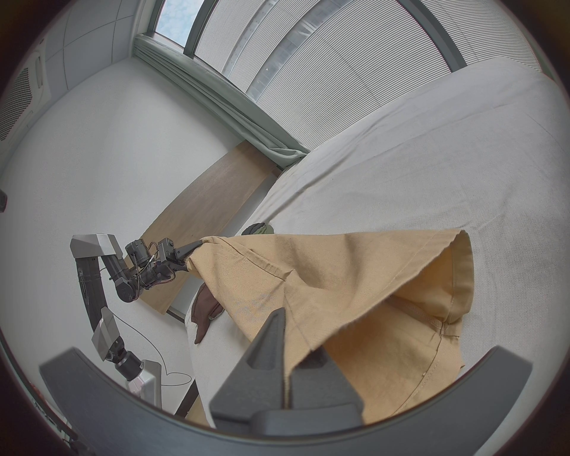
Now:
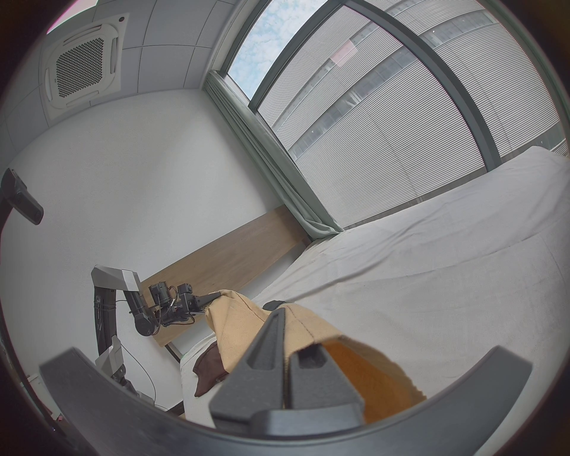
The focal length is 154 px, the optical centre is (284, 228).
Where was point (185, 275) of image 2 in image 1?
[163, 235]
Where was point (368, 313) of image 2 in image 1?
[339, 198]
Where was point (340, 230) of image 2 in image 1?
[308, 151]
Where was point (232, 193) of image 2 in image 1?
[187, 142]
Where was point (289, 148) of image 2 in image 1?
[236, 80]
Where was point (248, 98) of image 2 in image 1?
[182, 45]
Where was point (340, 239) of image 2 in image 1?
[309, 157]
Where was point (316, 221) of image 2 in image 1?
[281, 147]
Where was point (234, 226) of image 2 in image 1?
[198, 174]
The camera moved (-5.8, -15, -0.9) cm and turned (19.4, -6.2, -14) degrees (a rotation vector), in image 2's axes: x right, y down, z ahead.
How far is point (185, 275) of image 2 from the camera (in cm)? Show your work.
In image 1: (163, 235)
Lens distortion: too large to triangulate
Depth by eye ≈ 85.4 cm
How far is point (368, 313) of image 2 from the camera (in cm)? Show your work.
In image 1: (339, 198)
Lens distortion: too large to triangulate
Depth by eye ≈ 36.8 cm
